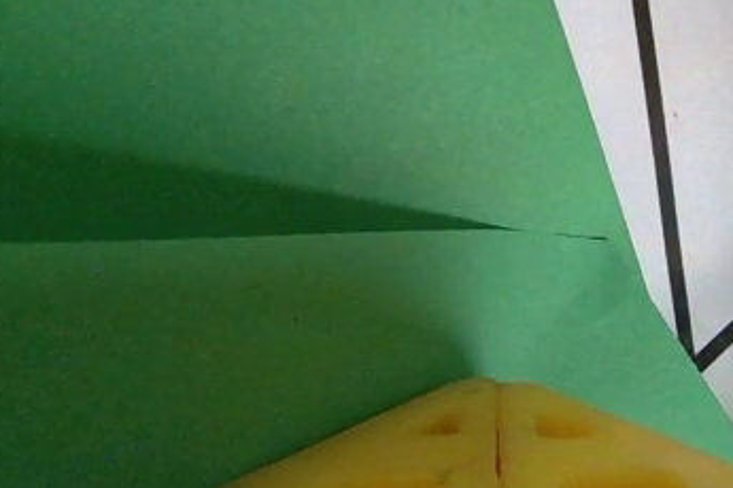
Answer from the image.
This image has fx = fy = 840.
[request] how far is the hand from the green sheet at (202,158) at the finger tips
[a] 4.6 centimetres
[b] 2.3 centimetres
[reply] [a] 4.6 centimetres
